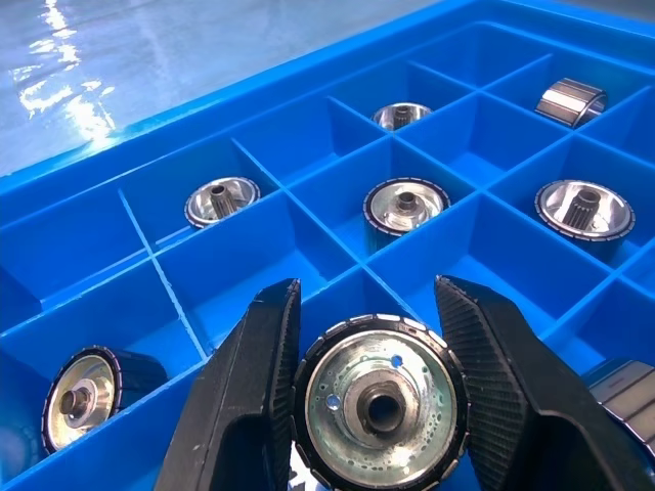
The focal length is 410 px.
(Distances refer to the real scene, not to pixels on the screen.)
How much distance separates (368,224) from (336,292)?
1.77 inches

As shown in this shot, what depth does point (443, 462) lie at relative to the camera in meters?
0.085

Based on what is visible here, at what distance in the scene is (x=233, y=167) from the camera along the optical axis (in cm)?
19.7

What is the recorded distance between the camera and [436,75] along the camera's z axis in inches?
8.39

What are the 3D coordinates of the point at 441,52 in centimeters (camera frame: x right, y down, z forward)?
(6.8, -10.9, 22.8)

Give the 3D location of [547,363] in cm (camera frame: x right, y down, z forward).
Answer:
(3.7, 2.0, 6.6)

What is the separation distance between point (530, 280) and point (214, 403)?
0.445 ft

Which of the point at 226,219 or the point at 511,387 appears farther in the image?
the point at 226,219

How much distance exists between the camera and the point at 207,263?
0.161 metres

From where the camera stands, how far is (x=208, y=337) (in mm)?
161

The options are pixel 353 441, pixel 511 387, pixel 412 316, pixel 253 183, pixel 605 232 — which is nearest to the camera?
pixel 511 387

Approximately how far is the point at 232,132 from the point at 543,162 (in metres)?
0.137

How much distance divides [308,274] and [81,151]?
0.351 ft

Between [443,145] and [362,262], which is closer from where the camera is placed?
[362,262]

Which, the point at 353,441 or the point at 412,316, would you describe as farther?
the point at 412,316

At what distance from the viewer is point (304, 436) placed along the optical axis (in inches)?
3.09

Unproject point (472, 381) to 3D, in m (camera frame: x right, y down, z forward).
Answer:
(0.029, 0.027, 0.079)

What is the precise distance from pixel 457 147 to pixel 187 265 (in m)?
0.146

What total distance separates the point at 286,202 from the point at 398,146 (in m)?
0.058

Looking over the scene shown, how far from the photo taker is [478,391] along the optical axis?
7.5cm

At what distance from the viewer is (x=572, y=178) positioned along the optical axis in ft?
0.585

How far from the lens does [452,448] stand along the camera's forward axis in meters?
0.088

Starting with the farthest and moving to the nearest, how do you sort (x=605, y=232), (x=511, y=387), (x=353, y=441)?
1. (x=605, y=232)
2. (x=353, y=441)
3. (x=511, y=387)
